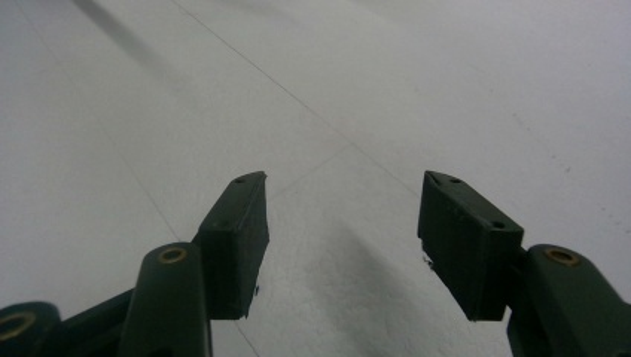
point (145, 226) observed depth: 136 millimetres.
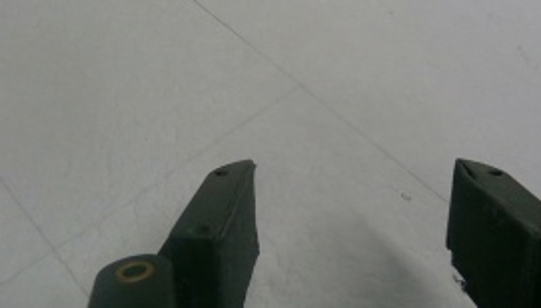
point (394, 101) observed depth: 155 millimetres.
